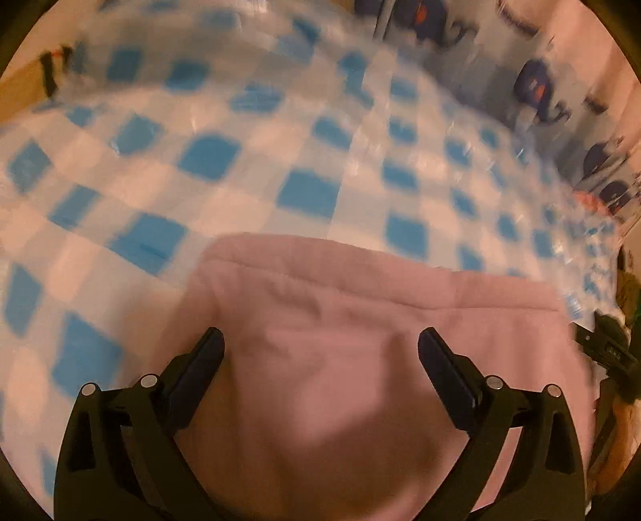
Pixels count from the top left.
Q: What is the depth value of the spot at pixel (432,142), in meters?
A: 0.347 meters.
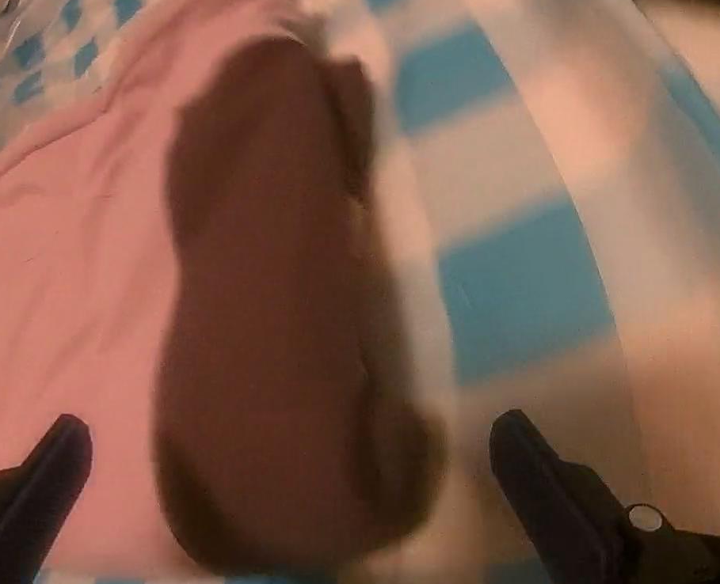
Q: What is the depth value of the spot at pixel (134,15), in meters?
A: 0.537 meters.
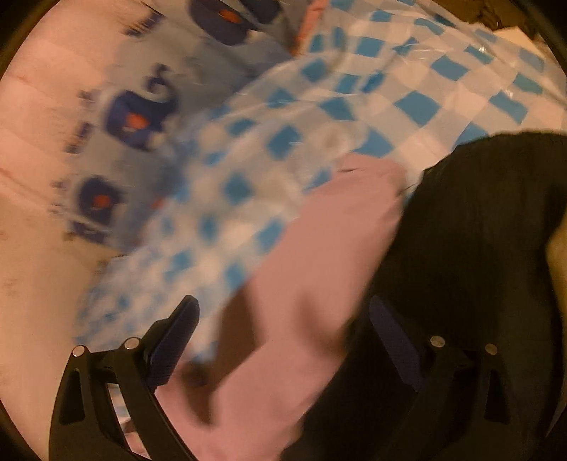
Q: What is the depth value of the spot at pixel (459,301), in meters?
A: 0.101 meters.
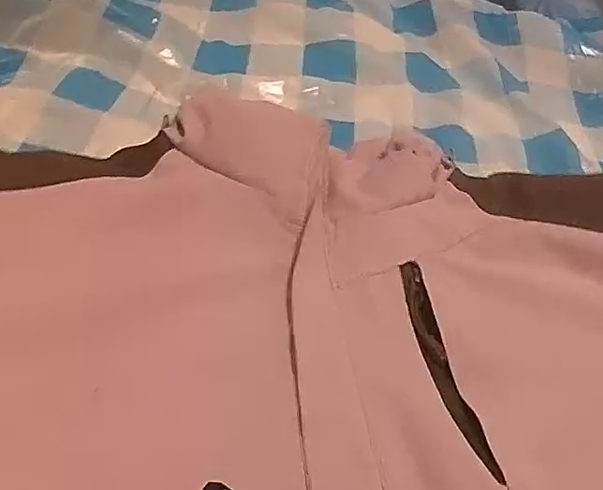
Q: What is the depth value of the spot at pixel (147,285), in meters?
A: 0.266 meters.
